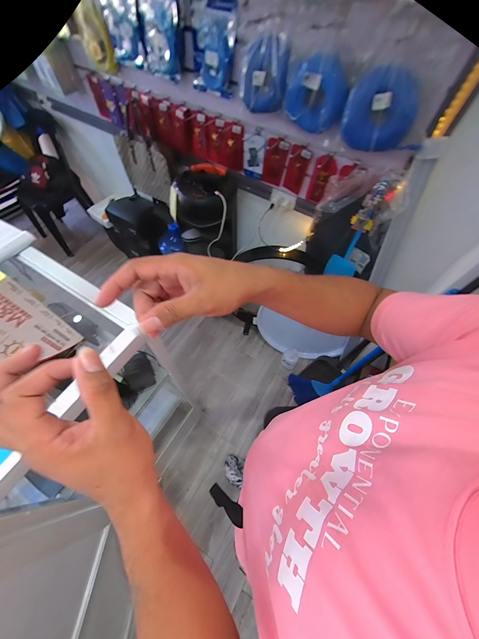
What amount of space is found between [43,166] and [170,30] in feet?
4.189

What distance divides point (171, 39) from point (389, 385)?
110.9 cm

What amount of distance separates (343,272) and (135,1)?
44.41 inches

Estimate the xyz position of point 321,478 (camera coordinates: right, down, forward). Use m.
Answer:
(0.080, 0.155, 0.234)

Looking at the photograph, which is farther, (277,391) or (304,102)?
(277,391)

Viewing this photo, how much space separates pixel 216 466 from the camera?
124.9 cm

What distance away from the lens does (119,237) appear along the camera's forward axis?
5.497 feet

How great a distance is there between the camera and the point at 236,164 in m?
1.006

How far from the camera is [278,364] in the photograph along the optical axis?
1.549 metres

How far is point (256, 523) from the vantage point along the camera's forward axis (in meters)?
0.293

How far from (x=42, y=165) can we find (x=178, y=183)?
1.220 meters

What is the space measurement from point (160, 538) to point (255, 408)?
1247mm

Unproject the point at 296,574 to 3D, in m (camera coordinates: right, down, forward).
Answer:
(0.045, 0.201, 0.189)

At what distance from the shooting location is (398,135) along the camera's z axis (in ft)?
2.034

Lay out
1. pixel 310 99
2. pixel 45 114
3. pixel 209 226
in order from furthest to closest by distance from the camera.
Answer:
pixel 45 114
pixel 209 226
pixel 310 99

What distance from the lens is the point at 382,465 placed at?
0.190m

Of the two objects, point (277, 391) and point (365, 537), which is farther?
point (277, 391)

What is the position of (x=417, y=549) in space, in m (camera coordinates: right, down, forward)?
(0.107, 0.139, 0.145)

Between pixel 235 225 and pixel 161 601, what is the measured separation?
1135 millimetres

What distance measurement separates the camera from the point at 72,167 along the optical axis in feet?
5.513

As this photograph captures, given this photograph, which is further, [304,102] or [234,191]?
[234,191]

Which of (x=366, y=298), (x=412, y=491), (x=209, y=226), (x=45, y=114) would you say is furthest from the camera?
(x=45, y=114)

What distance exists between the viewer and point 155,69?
33.02 inches
